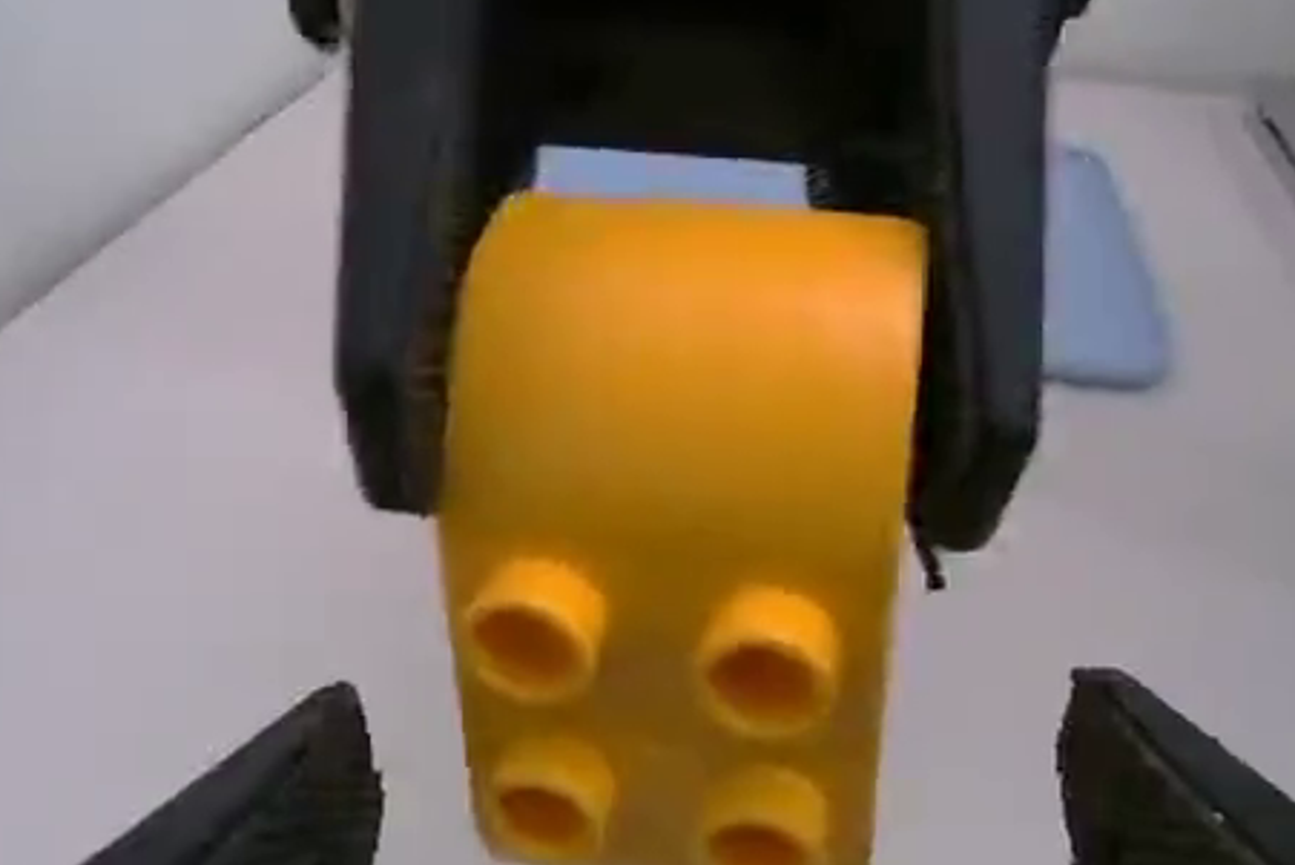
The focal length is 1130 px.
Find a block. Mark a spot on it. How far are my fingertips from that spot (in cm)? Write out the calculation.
Where the fingertips would meet: pixel (722, 737), depth ≈ 9.5 cm
Block: pixel (684, 489), depth ≈ 7.0 cm
Forward = object depth - fingertip depth = 7.0 - 9.5 = -2.5 cm
Right of the fingertips ≈ -0.2 cm
Down from the fingertips ≈ -2.4 cm
Straight-line distance = √(forward² + right² + down²) = √((-2.5)² + (-0.2)² + (-2.4)²) = 3.5 cm
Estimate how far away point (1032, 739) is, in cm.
36.1
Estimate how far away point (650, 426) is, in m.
0.071
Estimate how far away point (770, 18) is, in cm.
13.2
